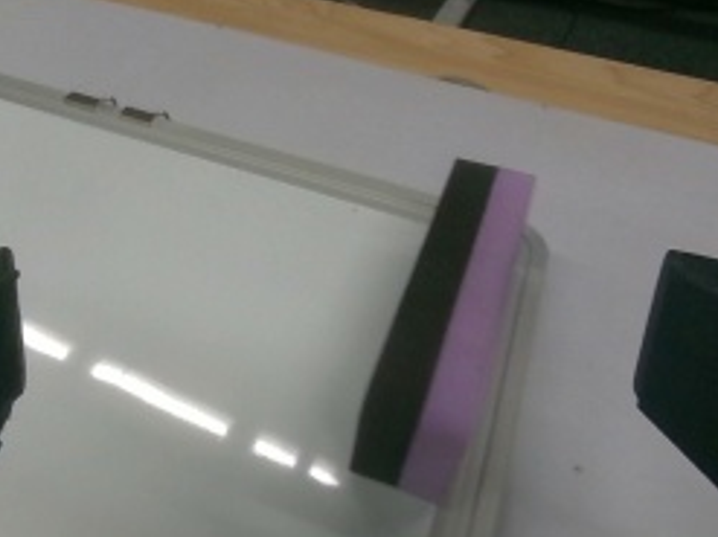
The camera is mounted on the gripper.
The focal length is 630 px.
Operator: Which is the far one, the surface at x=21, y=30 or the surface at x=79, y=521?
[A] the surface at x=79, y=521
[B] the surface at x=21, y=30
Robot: B
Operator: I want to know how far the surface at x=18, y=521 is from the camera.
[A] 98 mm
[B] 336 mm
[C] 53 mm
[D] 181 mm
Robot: D
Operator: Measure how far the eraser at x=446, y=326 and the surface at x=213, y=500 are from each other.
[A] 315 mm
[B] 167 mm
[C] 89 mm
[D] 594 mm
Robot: C
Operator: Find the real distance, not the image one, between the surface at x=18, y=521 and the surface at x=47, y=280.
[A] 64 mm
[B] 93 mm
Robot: B
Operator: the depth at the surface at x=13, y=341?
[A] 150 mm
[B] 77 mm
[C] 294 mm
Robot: B
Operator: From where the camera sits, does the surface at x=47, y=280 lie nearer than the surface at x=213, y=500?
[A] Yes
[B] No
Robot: B
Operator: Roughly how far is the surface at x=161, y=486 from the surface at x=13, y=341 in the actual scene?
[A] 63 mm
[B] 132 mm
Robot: B
